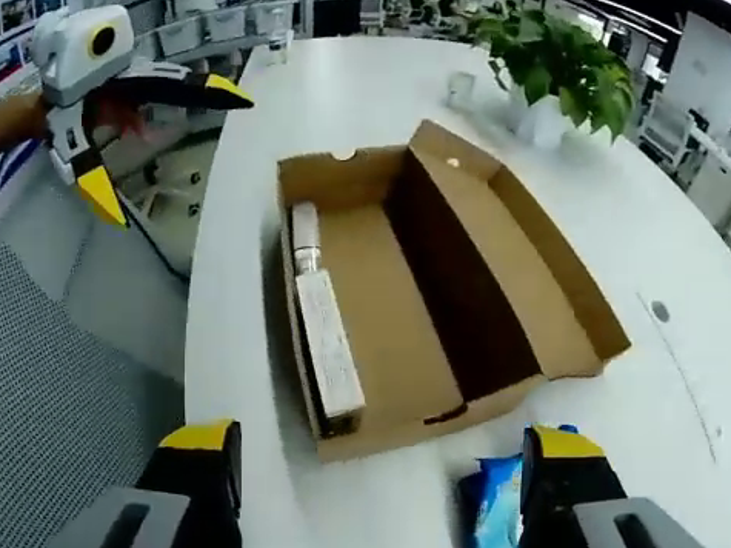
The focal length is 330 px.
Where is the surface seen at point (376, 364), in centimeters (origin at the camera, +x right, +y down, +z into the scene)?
(0.9, 8.0, 28.2)

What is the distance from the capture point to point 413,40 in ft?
4.280

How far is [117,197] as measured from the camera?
0.151 metres

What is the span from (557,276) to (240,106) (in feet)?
1.221

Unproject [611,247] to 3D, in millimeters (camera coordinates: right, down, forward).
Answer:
(384, -43, 403)

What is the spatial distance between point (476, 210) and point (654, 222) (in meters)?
0.498

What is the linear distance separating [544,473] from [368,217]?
0.360 meters

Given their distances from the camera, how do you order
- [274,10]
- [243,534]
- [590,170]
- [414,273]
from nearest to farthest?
1. [243,534]
2. [414,273]
3. [590,170]
4. [274,10]

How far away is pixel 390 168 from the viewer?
37.6cm

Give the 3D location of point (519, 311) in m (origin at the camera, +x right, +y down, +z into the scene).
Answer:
(0.113, 0.028, 0.221)

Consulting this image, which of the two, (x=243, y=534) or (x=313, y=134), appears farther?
(x=313, y=134)

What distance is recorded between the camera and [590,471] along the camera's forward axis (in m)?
0.062

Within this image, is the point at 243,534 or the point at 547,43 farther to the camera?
the point at 547,43

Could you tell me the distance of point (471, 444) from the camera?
9.36 inches

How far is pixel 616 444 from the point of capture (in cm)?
22.2

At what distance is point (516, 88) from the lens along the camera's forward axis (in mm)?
545

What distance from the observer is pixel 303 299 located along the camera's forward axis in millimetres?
248

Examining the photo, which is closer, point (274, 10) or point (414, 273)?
point (414, 273)

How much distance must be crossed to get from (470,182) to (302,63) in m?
0.846

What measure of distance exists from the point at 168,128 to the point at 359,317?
1.686 meters

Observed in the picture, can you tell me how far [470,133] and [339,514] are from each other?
65.3 centimetres

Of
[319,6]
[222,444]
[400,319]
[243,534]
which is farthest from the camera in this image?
[319,6]

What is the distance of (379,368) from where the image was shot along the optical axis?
27.9cm
